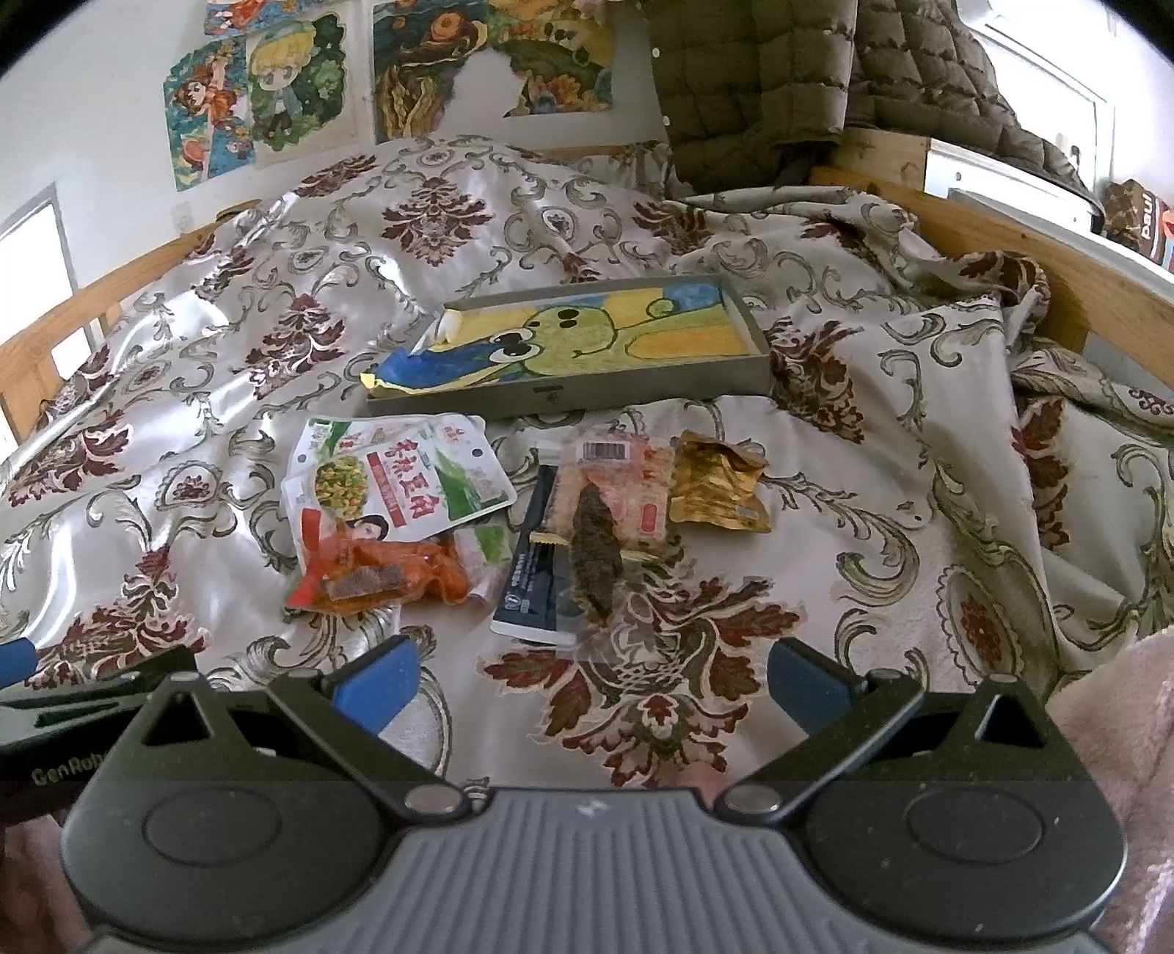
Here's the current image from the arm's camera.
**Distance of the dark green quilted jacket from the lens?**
around 0.566 metres

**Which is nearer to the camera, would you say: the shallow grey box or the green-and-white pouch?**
the green-and-white pouch

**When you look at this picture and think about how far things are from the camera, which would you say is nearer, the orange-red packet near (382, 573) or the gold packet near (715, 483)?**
the orange-red packet

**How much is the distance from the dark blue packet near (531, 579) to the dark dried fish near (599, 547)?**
around 0.043 metres

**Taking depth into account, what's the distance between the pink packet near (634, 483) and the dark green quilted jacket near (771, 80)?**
around 0.676 metres

